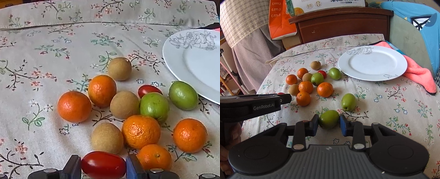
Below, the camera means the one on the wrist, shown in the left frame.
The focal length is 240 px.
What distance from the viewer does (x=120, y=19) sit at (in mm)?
422

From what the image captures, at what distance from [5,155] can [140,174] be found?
13.1cm

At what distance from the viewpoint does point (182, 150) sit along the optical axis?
0.663 ft

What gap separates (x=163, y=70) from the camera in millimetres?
309

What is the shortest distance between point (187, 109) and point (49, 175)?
184mm

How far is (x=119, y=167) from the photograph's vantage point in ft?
0.467

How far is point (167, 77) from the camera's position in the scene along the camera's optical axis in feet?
0.978

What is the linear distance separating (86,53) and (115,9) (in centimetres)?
14.1

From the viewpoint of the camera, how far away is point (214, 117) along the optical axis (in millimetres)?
246

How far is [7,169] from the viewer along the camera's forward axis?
17.5 centimetres

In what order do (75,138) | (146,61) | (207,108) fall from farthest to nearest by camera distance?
(146,61)
(207,108)
(75,138)

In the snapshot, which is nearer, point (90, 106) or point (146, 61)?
point (90, 106)

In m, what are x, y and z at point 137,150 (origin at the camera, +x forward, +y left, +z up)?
(0.207, -0.025, -0.054)

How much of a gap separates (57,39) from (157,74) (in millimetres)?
159

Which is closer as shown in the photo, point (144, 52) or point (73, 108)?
point (73, 108)

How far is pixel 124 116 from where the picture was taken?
0.226 meters

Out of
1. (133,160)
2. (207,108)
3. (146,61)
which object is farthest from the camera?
(146,61)

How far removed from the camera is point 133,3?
16.75 inches

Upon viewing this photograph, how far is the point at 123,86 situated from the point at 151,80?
39mm

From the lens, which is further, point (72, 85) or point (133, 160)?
point (72, 85)

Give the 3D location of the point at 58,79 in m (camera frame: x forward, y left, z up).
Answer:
(0.273, 0.060, 0.012)

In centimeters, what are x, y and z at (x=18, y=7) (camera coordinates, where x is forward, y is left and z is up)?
(37.1, 15.5, 14.2)
